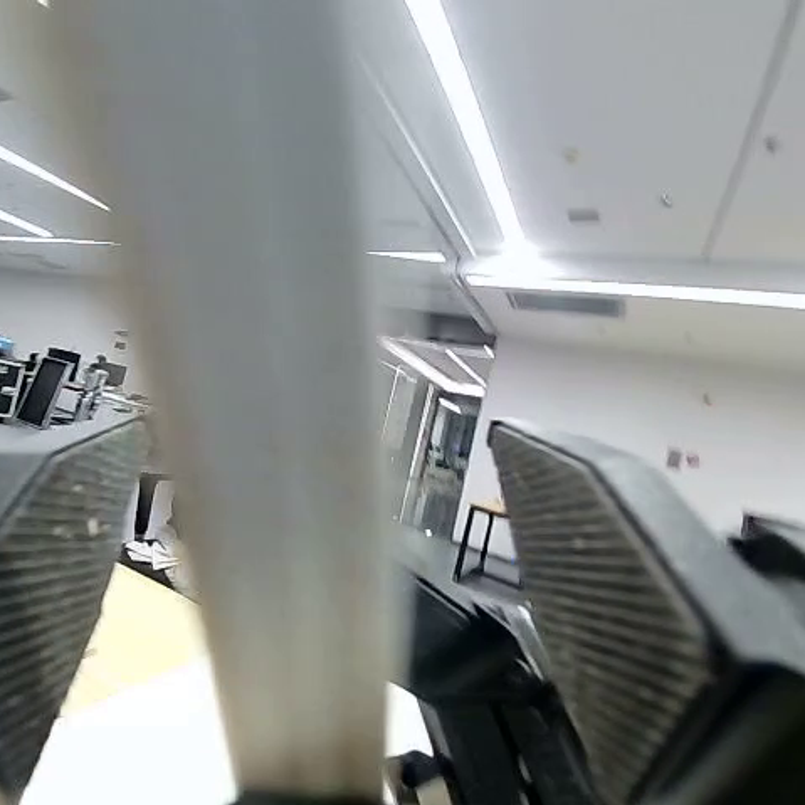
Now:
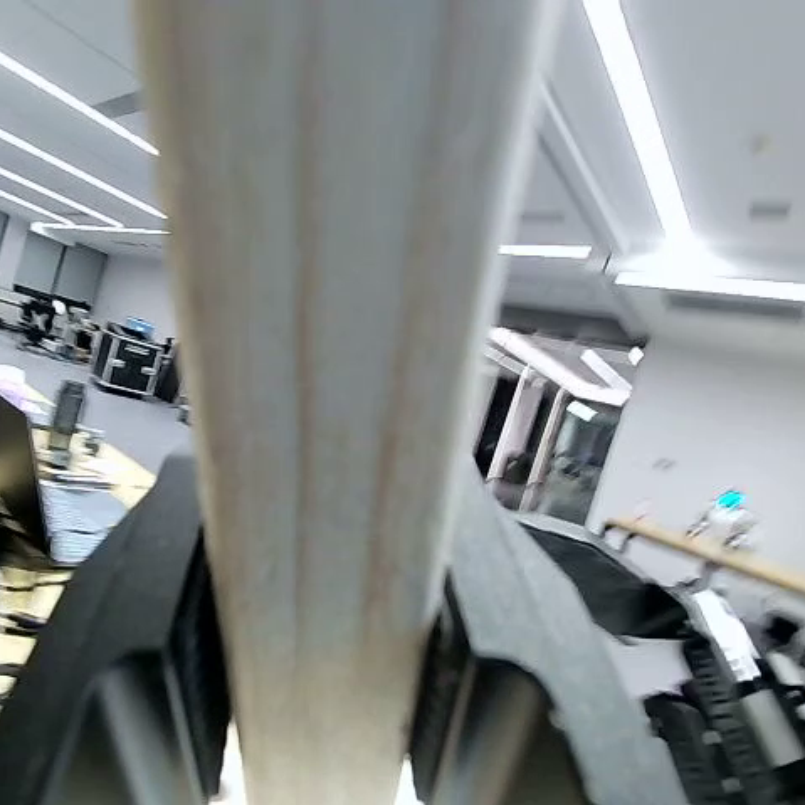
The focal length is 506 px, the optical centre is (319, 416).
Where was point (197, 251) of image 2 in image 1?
moved
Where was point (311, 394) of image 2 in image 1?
moved
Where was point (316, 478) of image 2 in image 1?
moved
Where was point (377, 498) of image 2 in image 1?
moved
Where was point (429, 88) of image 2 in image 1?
out of view
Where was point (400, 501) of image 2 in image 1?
moved
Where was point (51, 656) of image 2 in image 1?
on the gripper
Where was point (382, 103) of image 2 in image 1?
out of view
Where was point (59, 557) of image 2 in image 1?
out of view
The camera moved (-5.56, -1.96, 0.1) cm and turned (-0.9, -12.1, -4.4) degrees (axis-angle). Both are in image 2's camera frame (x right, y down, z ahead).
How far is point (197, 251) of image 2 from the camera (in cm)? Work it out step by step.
Match in image 1: it moved, so can't triangulate
Estimated depth ≈ 4.4 cm
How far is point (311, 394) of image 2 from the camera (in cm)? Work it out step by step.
Match in image 1: it moved, so can't triangulate
Estimated depth ≈ 4.9 cm
